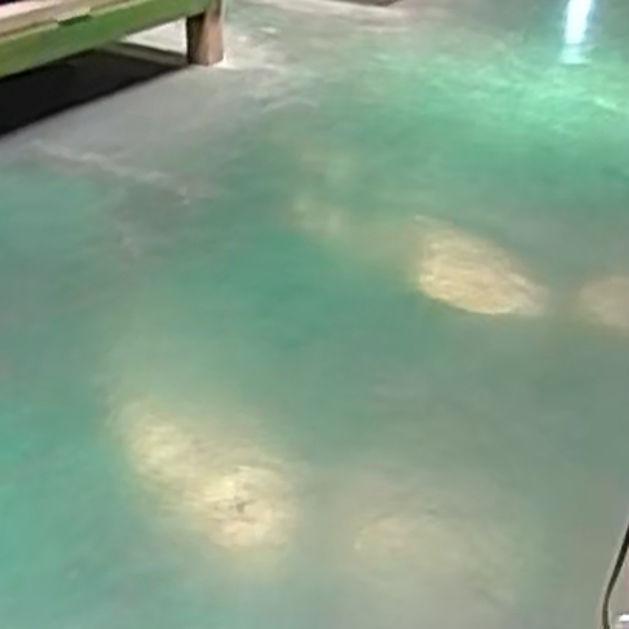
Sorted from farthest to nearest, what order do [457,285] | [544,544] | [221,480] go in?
[457,285] → [221,480] → [544,544]

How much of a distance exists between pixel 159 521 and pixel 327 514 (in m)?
0.306

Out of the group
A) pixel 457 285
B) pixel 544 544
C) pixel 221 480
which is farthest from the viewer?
pixel 457 285

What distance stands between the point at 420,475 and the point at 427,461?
48mm

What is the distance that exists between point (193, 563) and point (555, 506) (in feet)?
2.153

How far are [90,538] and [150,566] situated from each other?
123 millimetres

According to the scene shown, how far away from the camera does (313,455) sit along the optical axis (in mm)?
2205

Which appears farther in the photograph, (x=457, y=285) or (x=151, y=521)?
(x=457, y=285)

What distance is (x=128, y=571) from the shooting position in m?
1.868

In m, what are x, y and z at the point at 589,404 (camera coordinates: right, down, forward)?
(0.557, 0.182, 2.185)

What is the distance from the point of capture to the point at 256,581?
1.868 metres

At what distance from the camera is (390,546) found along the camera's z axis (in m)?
1.937

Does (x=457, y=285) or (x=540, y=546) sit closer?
(x=540, y=546)

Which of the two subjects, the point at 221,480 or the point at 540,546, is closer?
the point at 540,546

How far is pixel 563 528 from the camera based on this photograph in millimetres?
1915

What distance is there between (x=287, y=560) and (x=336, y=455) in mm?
341

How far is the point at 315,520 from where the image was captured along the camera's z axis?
201.9 centimetres

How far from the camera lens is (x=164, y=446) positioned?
218.6 cm

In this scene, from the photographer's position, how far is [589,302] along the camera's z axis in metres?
2.773

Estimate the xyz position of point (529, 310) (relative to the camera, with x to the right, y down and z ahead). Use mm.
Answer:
(567, -10, 2870)

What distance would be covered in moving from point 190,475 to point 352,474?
1.027ft

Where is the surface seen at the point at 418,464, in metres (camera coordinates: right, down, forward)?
(0.207, 0.300, 2.164)

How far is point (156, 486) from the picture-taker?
206.4 cm
